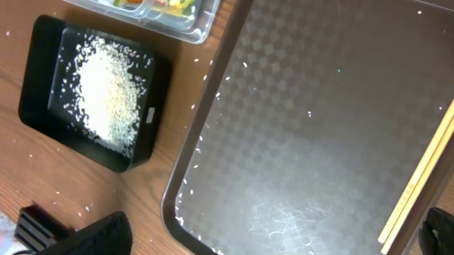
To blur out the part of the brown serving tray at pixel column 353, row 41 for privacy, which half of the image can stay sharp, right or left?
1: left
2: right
1
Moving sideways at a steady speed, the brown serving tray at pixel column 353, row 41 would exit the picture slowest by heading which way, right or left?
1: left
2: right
1
